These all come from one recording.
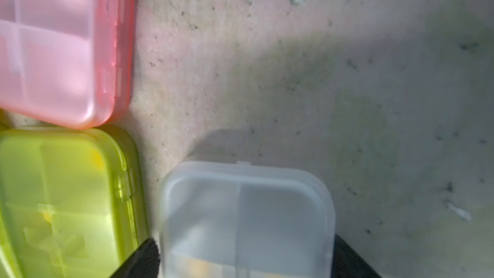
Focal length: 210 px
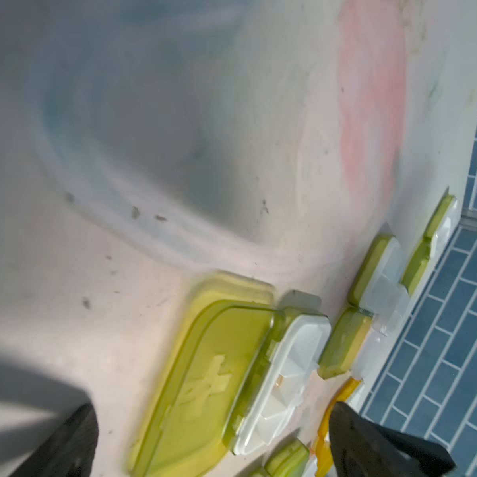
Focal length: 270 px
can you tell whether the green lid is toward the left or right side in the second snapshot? right
